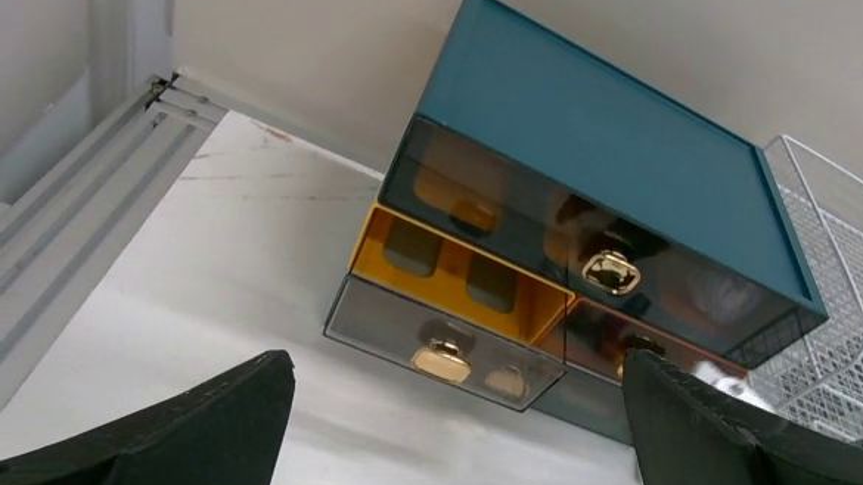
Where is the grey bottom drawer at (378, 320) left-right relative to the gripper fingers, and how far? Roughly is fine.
75 millimeters left.

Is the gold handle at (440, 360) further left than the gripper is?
Yes.

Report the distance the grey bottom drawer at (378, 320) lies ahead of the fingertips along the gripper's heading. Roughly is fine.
About 207 millimeters.

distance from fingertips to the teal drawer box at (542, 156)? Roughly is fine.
About 257 millimeters.

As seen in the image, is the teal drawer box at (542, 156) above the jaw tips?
Yes.

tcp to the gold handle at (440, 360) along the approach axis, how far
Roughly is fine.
About 125 millimeters.

